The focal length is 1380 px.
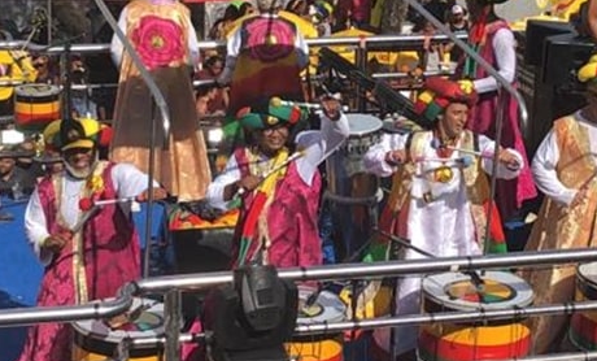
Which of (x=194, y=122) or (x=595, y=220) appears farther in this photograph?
(x=194, y=122)

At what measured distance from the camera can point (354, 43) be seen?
903 centimetres

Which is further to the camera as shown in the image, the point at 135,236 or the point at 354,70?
the point at 354,70

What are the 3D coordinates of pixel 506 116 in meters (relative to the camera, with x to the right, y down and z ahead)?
(1.30, -0.40, 8.59)

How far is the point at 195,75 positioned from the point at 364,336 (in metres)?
3.37

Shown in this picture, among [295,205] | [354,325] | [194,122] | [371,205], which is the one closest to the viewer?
[354,325]

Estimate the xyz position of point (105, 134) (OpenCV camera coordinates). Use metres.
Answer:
(-0.86, -0.21, 6.24)

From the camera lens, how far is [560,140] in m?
6.48

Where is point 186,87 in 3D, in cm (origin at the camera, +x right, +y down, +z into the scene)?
(-70, -58, 868)

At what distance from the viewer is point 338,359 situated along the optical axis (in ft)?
18.4

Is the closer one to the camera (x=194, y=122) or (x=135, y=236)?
(x=135, y=236)

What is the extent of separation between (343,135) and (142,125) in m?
2.79

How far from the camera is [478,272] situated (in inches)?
220

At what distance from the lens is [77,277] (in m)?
5.90

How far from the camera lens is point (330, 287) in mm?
6361

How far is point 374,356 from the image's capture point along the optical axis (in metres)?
6.34

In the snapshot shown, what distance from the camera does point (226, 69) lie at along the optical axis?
832 centimetres

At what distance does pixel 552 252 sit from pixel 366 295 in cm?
157

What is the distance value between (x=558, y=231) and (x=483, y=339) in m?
1.17

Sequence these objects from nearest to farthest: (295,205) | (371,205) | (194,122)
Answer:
(295,205), (371,205), (194,122)

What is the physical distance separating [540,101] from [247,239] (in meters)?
3.53

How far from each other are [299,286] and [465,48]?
1.30 m

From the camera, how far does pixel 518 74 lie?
9679 mm
